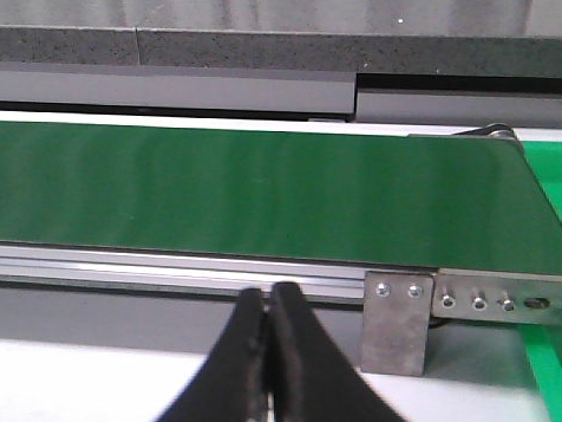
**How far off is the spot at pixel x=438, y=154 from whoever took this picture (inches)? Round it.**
16

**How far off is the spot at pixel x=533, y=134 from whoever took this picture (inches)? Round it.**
23

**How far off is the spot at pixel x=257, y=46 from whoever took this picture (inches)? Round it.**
22

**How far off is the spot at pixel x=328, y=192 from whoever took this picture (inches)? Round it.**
14

